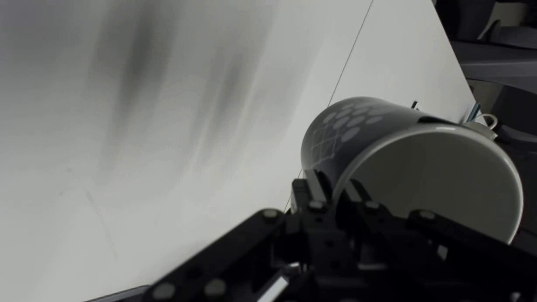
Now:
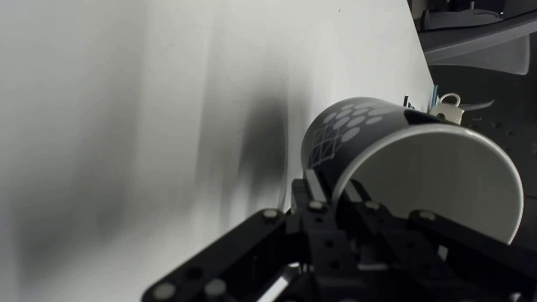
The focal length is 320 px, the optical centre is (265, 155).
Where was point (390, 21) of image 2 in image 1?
[398, 17]
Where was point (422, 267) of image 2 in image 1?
on the gripper
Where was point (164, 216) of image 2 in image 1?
[70, 117]
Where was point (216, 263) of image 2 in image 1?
on the gripper
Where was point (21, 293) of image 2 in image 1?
out of view
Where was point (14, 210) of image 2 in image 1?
out of view
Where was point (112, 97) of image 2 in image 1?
[31, 19]
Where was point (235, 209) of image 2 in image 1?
[146, 135]
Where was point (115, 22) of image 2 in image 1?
out of view
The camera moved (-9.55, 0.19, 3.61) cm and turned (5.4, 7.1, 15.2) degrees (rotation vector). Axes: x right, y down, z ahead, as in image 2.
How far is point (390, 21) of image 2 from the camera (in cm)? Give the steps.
Match in image 1: (398, 17)
Lens distortion: small
Without the rotation = (398, 17) rotated by (-5.4, -7.1, -15.2) degrees = (316, 33)
Disparity in x = 316 - 390 = -74 px
Pixels from centre = 316 - 265 = 51 px
Depth = (focal length * move right - pixels from centre * move ahead) / disparity = (320 * (-9.55) - 51 * 3.61) / (-74) = (-3056 - 184.11) / (-74) = -3240.11 / (-74) = 43.8 cm
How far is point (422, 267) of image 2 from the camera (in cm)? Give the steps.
Match in image 1: it moves with the camera, so can't triangulate
Depth: about 8.9 cm
